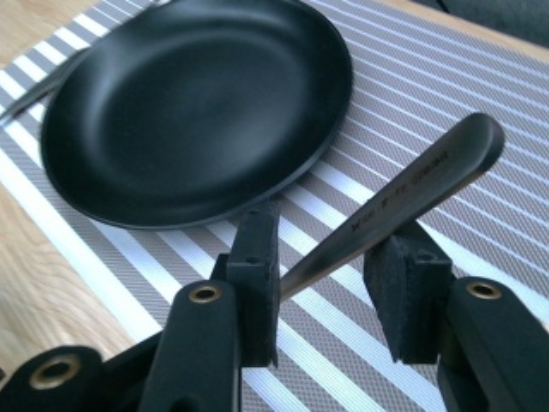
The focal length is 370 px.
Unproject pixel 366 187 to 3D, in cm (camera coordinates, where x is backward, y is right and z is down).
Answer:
(-22.4, 5.6, -1.1)

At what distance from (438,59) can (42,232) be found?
11.75 inches

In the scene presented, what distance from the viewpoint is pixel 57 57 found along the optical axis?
0.34 m

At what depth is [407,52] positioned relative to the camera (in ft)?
0.89

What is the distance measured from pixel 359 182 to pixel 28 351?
0.697 ft

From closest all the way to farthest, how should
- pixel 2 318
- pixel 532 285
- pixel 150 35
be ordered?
pixel 532 285 → pixel 2 318 → pixel 150 35

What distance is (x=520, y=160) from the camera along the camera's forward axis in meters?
0.21

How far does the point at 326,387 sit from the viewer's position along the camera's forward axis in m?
0.18

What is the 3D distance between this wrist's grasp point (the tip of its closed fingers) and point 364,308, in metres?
0.10

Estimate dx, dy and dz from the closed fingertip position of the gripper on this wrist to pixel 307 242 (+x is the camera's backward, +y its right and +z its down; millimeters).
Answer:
(-102, 5, 15)

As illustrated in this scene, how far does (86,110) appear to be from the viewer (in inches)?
10.95

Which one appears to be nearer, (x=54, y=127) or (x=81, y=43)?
(x=54, y=127)

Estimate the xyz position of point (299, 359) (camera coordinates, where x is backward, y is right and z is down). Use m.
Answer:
(-0.185, 0.013, 0.076)

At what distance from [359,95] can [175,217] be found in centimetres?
15.0

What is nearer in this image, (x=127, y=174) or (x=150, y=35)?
(x=127, y=174)

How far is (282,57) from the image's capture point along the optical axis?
276 millimetres

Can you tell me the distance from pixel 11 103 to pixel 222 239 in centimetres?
23.9

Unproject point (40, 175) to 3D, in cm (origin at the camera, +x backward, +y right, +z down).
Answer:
(-27.6, -16.9, -2.2)

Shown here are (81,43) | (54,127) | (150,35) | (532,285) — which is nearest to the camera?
(532,285)

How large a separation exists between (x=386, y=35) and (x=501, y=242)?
181mm

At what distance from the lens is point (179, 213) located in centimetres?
21.3

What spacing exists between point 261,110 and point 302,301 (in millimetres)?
133

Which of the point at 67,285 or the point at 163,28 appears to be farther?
the point at 163,28

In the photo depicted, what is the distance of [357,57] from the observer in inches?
10.94

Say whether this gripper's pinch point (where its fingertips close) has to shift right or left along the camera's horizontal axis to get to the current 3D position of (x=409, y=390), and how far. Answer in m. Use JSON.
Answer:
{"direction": "right", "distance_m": 0.048}

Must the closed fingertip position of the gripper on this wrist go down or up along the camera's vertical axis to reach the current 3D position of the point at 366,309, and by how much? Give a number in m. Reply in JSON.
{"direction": "down", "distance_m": 0.047}

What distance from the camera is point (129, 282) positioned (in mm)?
223
